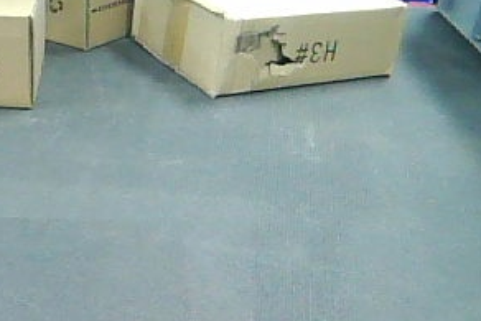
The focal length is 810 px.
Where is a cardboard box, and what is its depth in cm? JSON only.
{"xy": [238, 30], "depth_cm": 86.1}
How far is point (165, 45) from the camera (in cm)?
97.5
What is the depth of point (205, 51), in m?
0.90
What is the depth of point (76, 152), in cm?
76.7
